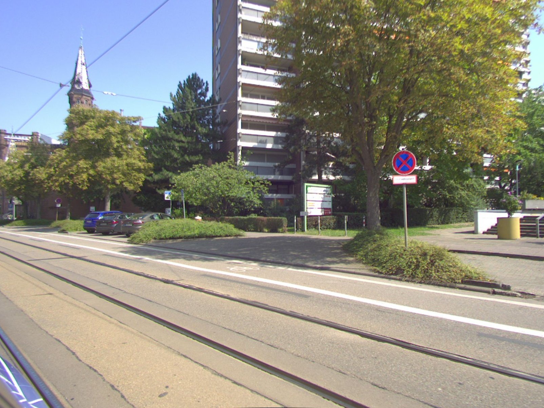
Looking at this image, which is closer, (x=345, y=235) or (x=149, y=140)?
(x=345, y=235)

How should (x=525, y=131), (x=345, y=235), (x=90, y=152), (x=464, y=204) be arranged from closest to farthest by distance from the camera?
1. (x=525, y=131)
2. (x=345, y=235)
3. (x=464, y=204)
4. (x=90, y=152)

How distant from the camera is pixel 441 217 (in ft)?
80.4

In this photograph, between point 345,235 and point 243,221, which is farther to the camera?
point 243,221

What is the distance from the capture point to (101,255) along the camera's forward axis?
46.0 ft

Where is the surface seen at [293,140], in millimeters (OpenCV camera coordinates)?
(2054, -5727, 31507)

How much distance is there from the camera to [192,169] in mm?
33036

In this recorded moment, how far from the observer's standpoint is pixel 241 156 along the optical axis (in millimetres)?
31576

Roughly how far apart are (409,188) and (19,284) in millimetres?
21508

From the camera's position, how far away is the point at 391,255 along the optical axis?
8.76 metres

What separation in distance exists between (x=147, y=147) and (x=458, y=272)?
33.2m

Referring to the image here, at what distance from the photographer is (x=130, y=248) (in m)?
17.6

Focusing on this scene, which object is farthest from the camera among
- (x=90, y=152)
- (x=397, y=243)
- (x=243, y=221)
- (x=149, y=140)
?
(x=149, y=140)

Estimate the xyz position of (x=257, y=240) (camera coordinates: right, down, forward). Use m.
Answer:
(-0.83, 1.99, 19.11)

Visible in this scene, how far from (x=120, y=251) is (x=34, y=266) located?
5058mm

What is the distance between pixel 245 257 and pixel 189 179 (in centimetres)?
1470

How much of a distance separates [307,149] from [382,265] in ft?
57.7

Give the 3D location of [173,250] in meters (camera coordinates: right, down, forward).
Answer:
(-4.54, 2.09, 15.79)

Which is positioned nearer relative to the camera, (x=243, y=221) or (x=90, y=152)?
(x=243, y=221)

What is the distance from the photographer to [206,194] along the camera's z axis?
26017 mm

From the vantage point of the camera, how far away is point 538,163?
28262mm

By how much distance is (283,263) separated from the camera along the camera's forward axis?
11.0 metres

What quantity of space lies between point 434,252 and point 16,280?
1024 cm
